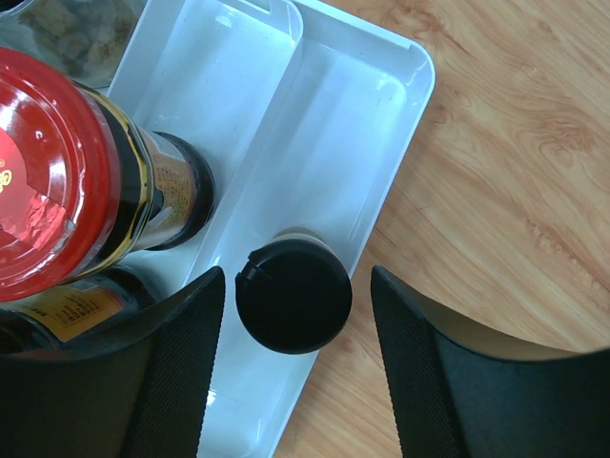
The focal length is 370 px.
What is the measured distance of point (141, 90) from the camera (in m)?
0.219

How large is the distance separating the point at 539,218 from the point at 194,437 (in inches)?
9.14

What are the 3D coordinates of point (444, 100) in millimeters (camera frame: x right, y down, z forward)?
(90, -79, 229)

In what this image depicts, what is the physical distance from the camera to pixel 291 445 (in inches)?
9.48

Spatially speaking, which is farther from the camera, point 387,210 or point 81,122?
point 387,210

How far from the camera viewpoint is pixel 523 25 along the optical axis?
22.7 cm

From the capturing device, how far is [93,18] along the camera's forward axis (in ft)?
0.563

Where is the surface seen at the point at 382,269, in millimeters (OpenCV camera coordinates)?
(32, 16, 143)

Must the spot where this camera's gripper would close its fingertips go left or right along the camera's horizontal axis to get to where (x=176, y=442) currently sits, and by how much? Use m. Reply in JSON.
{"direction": "left", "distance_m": 0.031}

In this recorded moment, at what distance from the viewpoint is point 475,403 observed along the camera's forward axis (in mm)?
64

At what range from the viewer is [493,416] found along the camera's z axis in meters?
0.061

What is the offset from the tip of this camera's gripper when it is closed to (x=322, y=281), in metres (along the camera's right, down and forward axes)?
(0.009, -0.002, -0.022)

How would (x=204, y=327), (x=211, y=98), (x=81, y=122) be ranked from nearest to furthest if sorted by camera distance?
(x=81, y=122), (x=204, y=327), (x=211, y=98)

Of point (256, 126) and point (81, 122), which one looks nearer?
point (81, 122)

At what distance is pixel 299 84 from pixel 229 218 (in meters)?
0.093

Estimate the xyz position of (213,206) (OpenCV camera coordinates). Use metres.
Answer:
(-0.050, -0.012, 0.213)

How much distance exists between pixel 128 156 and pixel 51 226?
28 millimetres

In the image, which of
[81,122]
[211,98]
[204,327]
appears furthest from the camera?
[211,98]

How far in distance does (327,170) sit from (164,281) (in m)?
0.122

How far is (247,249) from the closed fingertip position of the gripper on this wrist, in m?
0.089

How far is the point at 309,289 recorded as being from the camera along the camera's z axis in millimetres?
127

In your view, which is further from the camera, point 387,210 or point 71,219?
point 387,210

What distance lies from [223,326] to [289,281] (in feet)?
0.411

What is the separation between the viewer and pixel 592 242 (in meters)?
0.234

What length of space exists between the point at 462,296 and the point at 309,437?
0.136m

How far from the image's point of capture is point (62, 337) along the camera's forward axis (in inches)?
5.40

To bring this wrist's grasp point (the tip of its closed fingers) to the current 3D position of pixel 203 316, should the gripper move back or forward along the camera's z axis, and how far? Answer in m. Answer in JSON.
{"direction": "back", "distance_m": 0.031}
